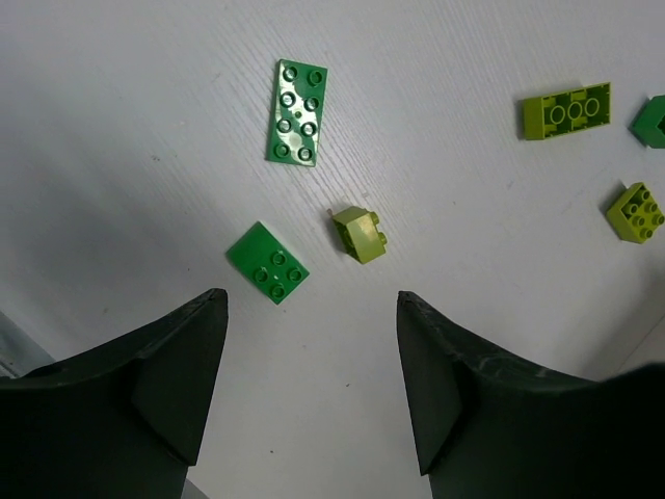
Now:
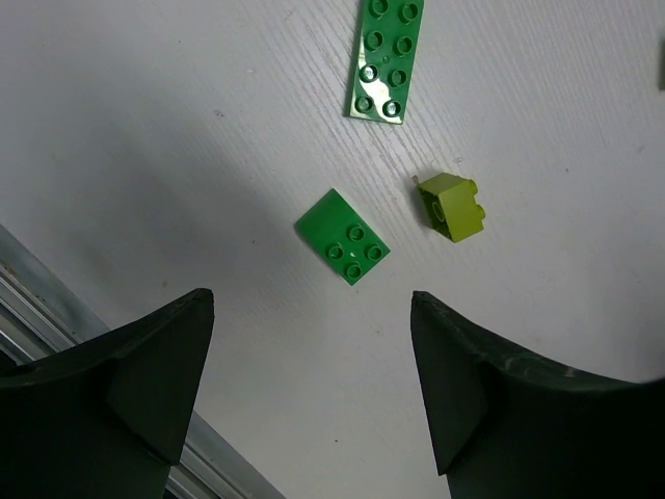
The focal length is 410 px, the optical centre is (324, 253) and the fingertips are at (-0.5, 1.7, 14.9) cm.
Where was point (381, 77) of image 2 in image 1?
[295, 129]
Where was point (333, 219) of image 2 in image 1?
[258, 247]
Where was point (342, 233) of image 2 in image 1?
[266, 259]
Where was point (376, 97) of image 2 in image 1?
[292, 144]
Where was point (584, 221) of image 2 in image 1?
[472, 244]
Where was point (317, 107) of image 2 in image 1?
[242, 153]
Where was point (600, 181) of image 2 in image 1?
[481, 211]
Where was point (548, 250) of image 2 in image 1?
[445, 268]
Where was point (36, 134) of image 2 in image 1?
out of view
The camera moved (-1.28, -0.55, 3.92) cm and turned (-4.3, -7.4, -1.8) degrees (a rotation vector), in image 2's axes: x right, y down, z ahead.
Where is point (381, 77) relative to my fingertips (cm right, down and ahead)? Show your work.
Match in image 1: (295, 129)
Lens distortion: small
Corrected for the turn = (295, 129) rotated by (4.3, 7.4, 1.8) degrees = (352, 95)
Shift in x = 352 − 381 = -29 px
Pixels from centre = 352 − 324 = 28 px
Depth = (focal length × move right − pixels from centre × move ahead) / shift = (410 × (-1.28) − 28 × 3.92) / (-29) = (-524.8 − 109.76) / (-29) = -634.56 / (-29) = 21.9 cm
Right of the camera = (x − centre x) × depth / focal length = (381 − 324) × 21.9 / 410 = 3.0 cm
Down from the camera = (y − centre y) × depth / focal length = (77 − 253) × 21.9 / 410 = -9.4 cm
Offset = (right, down, depth) − fingertips = (3.0, -9.4, 21.9) − (-0.5, 1.7, 14.9) = (3.5, -11.1, 7.0) cm
Between the fingers? no
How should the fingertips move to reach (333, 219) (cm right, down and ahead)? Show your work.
Match in image 1: (258, 247)
Lens distortion: small
Corrected for the turn = (258, 247) rotated by (4.3, 7.4, 1.8) degrees = (312, 215)
Shift in x = 312 − 333 = -21 px
Pixels from centre = 312 − 324 = -12 px
Depth = (focal length × move right − pixels from centre × move ahead) / shift = (410 × (-1.28) − (-12) × 3.92) / (-21) = (-524.8 − (-47.04)) / (-21) = -477.76 / (-21) = 22.8 cm
Right of the camera = (x − centre x) × depth / focal length = (333 − 324) × 22.8 / 410 = 0.5 cm
Down from the camera = (y − centre y) × depth / focal length = (219 − 253) × 22.8 / 410 = -1.9 cm
Offset = (right, down, depth) − fingertips = (0.5, -1.9, 22.8) − (-0.5, 1.7, 14.9) = (1.0, -3.6, 7.9) cm
Between the fingers? no
